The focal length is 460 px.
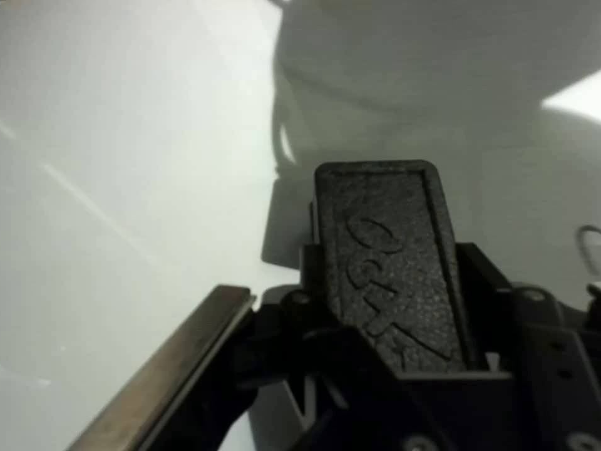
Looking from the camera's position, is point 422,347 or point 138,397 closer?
point 138,397

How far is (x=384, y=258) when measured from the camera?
155mm

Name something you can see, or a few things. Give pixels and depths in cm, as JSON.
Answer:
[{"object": "duster", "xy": [390, 264], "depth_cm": 15.4}]

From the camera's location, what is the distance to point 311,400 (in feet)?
0.35

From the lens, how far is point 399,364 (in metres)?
0.14

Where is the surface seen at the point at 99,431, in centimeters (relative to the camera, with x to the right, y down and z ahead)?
(-3.5, 3.6, 8.0)

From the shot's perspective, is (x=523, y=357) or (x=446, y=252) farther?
(x=446, y=252)

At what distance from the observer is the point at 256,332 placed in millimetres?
117

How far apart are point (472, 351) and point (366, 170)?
2.92 inches

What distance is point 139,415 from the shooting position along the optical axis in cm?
8.3

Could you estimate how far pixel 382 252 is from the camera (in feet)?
0.51

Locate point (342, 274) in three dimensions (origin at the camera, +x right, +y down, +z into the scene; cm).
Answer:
(1.4, 1.6, 15.3)

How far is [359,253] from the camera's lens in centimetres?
15.6

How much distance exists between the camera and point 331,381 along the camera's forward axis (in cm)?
8.7

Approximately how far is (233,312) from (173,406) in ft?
0.10
